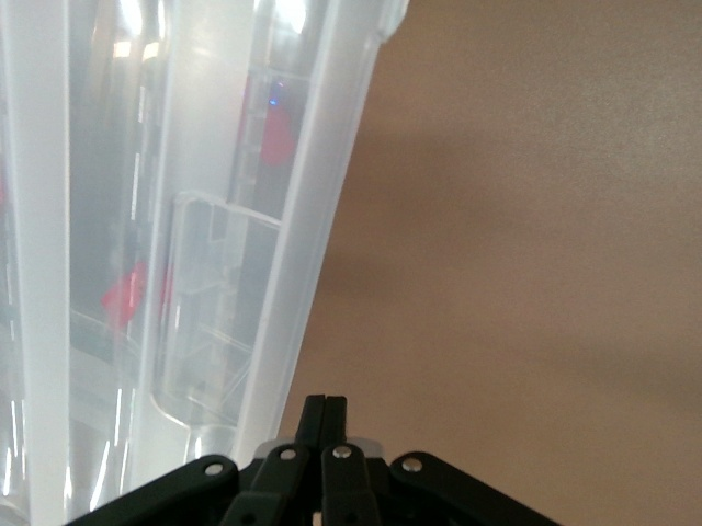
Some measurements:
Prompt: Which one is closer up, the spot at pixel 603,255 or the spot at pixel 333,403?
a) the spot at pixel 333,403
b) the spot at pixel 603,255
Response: a

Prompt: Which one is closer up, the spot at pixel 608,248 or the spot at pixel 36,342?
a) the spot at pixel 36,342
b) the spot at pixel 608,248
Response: a

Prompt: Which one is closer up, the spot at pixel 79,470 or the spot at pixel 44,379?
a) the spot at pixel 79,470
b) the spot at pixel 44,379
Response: b

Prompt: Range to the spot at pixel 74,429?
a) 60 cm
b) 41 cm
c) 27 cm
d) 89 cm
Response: c

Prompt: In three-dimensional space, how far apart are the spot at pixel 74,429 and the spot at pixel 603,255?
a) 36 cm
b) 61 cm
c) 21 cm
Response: a

